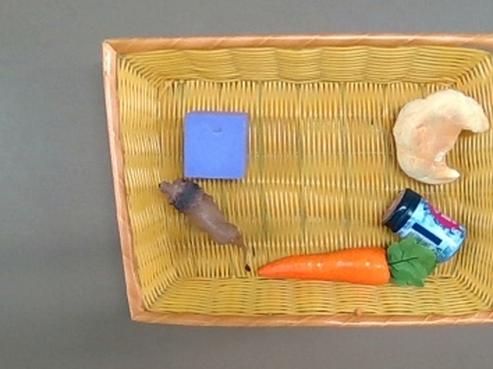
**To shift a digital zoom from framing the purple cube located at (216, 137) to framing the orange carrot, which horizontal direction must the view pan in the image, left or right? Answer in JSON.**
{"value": "right"}

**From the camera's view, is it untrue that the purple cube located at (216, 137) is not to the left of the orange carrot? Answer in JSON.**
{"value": "yes"}

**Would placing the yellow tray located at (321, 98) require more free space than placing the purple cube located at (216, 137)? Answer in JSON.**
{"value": "yes"}

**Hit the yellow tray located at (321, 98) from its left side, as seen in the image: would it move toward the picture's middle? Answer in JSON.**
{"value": "no"}

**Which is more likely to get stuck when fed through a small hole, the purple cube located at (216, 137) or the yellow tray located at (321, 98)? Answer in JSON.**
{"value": "the yellow tray"}

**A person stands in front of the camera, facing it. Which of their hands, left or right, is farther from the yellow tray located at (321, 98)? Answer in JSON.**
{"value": "right"}

